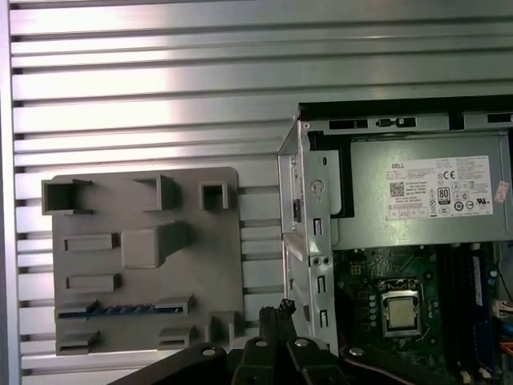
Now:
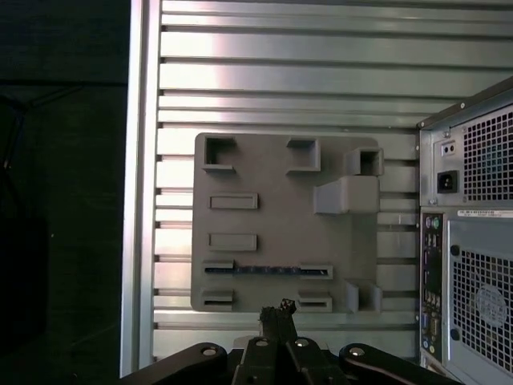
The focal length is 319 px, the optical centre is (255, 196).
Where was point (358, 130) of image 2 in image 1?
[218, 159]
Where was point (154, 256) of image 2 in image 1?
[19, 302]
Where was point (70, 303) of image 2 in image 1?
hidden
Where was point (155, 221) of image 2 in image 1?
[18, 267]
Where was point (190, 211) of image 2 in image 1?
[52, 255]
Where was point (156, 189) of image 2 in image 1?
[18, 234]
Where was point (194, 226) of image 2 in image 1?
[54, 270]
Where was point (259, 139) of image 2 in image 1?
[115, 177]
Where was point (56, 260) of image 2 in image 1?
hidden
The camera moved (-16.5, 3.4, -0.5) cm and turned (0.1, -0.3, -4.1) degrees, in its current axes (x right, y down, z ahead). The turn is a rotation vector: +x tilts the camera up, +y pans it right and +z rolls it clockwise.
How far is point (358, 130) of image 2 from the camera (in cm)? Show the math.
Same point in image 1: (218, 159)
Lens distortion: small
Corrected for the turn = (218, 159) rotated by (-0.1, 0.3, 4.1) degrees = (222, 157)
Parallax in x = 222 - 358 = -136 px
Pixels from centre = 222 - 255 = -33 px
Depth = (focal length * move right - pixels from centre * move ahead) / parallax = (319 * (-16.5) - (-33) * (-0.5)) / (-136) = (-5263.5 - 16.5) / (-136) = -5280 / (-136) = 38.8 cm
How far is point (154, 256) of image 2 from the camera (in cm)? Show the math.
Same point in image 1: (19, 302)
Lens distortion: small
Corrected for the turn = (19, 302) rotated by (-0.1, 0.3, 4.1) degrees = (14, 285)
Parallax in x = 14 - 154 = -140 px
Pixels from centre = 14 - 255 = -241 px
Depth = (focal length * move right - pixels from centre * move ahead) / parallax = (319 * (-16.5) - (-241) * (-0.5)) / (-140) = (-5263.5 - 120.5) / (-140) = -5384 / (-140) = 38.5 cm
